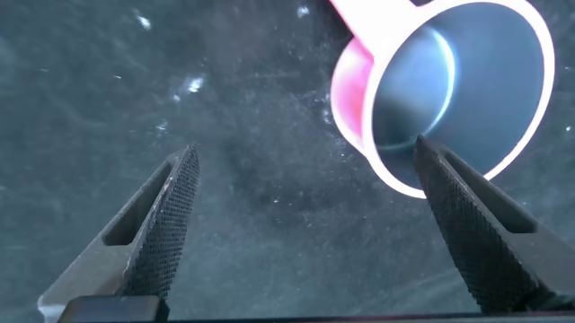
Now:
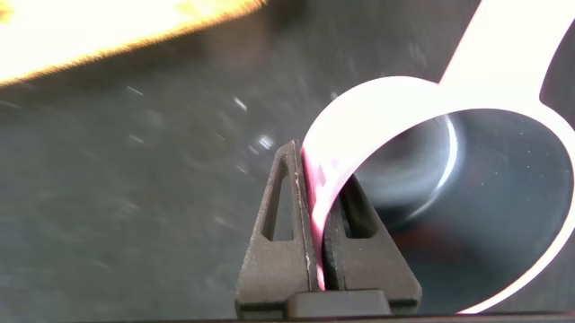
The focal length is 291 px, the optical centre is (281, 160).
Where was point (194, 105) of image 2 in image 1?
[58, 20]
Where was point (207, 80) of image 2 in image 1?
out of view
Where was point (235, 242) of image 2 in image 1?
hidden
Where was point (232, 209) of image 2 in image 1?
hidden
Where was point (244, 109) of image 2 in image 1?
[149, 26]
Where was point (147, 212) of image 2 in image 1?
[20, 195]
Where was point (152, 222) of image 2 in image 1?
[30, 209]
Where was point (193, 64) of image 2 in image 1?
out of view
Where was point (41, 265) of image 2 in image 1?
out of view
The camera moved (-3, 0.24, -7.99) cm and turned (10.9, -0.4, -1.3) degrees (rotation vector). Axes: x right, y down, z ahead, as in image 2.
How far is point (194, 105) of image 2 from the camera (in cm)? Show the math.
Match in image 1: (58, 20)
Lens distortion: small
With the camera's turn undone = (58, 20) rotated by (-10.9, 0.4, 1.3) degrees = (79, 79)
Disparity in x = 79 - 194 = -115 px
Pixels from centre = 79 - 281 = -202 px
Depth = (focal length × move right - pixels from centre × move ahead) / disparity = (291 × (-3) - (-202) × (-7.99)) / (-115) = (-873 - 1613.98) / (-115) = -2486.98 / (-115) = 21.6 cm
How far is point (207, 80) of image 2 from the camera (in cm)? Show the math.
Match in image 1: out of view, so can't triangulate
Depth ≈ 21.2 cm
